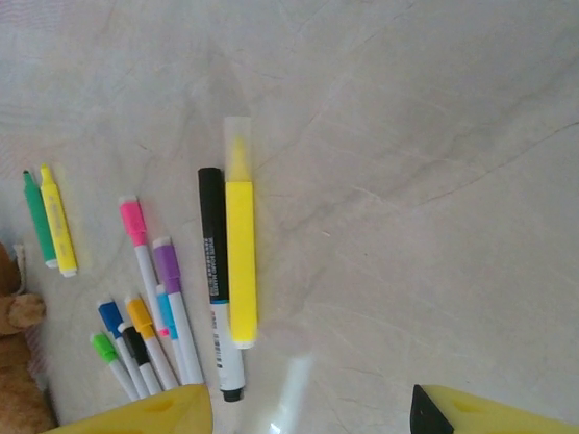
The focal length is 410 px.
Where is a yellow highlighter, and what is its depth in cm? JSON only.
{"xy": [52, 200], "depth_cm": 42.1}
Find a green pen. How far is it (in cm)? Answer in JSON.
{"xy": [31, 189], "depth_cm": 45.7}
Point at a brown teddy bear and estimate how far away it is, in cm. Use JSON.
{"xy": [13, 408], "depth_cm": 49.9}
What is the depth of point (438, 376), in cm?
17.6
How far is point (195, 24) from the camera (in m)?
0.251
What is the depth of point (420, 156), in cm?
16.9
